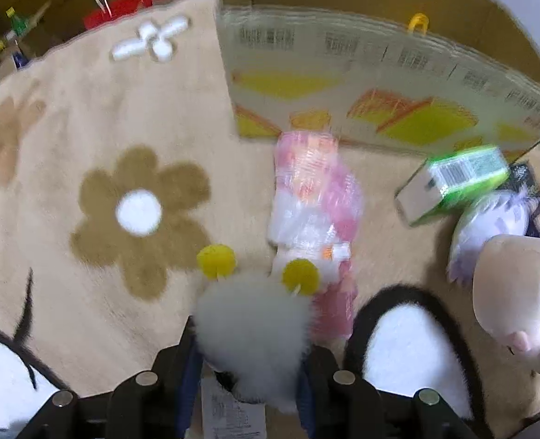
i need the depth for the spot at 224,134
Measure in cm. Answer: It's roughly 22.3 centimeters from the lens.
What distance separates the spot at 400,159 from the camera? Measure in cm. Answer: 21.6 centimeters, roughly.
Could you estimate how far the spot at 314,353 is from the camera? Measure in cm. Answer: I'd say 8.6 centimeters.
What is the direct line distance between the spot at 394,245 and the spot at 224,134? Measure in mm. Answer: About 156 millimeters, straight-line.
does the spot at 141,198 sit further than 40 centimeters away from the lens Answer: No
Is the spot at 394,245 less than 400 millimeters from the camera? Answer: Yes
